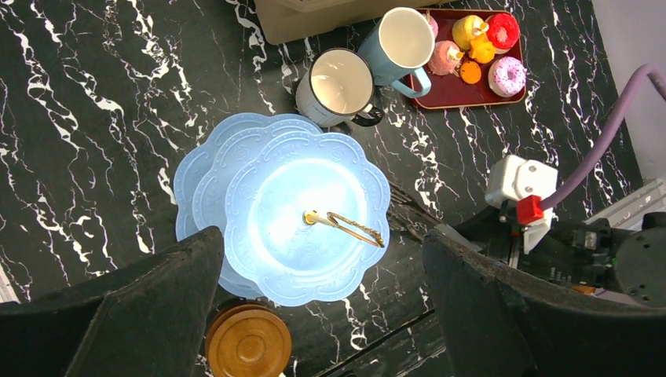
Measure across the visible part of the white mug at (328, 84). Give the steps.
Physical size ≈ 8.7 cm
Endpoints: (308, 69), (364, 110)
Apparent size = √((364 - 308)² + (110 - 69)²) = 69 px
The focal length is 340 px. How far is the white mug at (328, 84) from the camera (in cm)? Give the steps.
Distance = focal length · physical size / apparent size = 340 · 8.7 / 69 = 42.9 cm
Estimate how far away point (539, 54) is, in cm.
65.8
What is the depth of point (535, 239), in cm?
28.8
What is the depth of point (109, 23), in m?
0.44
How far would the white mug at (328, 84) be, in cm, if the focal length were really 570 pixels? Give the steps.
Distance = focal length · physical size / apparent size = 570 · 8.7 / 69 = 71.9 cm
